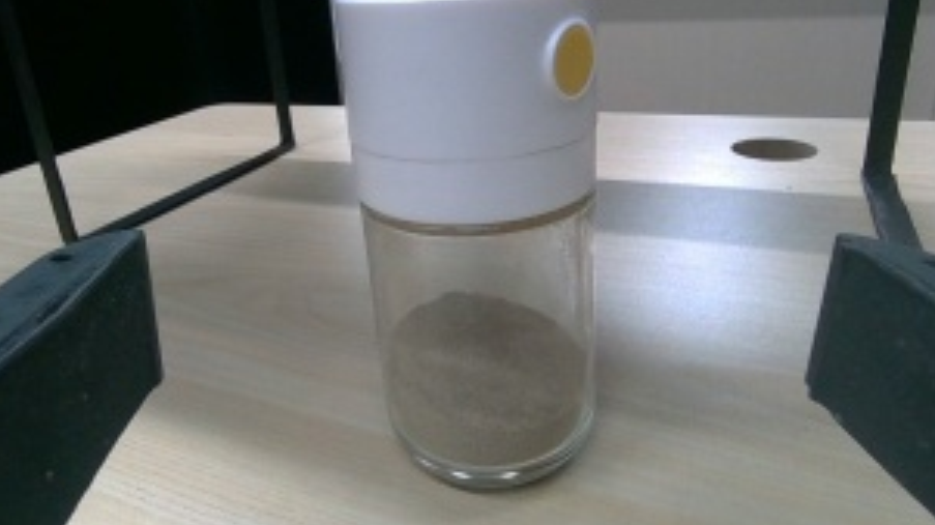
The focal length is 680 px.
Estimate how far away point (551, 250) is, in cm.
20.2
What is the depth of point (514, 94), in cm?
17.5
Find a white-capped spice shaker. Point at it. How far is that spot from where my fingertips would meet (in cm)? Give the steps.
Where the fingertips would meet: at (472, 244), depth ≈ 11.2 cm
White-capped spice shaker: at (476, 219), depth ≈ 19.2 cm
Forward = object depth − fingertip depth = 19.2 − 11.2 = 8.0 cm
Right of the fingertips ≈ 0.8 cm
Down from the fingertips ≈ -0.2 cm
Distance = √(forward² + right² + down²) = √(8.0² + 0.8² + (-0.2)²) = 8.0 cm
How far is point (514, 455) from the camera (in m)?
0.222
